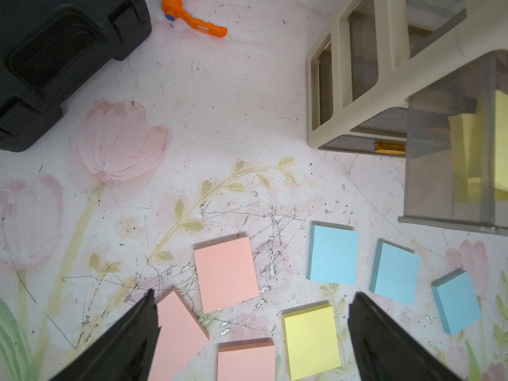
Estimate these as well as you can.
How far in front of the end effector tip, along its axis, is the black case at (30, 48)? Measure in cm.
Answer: 20.2 centimetres along the approach axis.
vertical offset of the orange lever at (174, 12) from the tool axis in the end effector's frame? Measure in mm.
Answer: It's 156 millimetres up.
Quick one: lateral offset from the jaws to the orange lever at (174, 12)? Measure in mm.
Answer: Close to 113 millimetres to the left.
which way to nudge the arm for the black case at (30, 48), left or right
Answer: The black case at (30, 48)? left.
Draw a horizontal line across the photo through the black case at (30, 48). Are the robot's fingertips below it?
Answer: Yes.
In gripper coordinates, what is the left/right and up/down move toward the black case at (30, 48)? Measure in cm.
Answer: It's 23.8 centimetres to the left and 10.7 centimetres up in the gripper's frame.
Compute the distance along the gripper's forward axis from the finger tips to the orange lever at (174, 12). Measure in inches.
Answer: Around 12.4 inches to go.
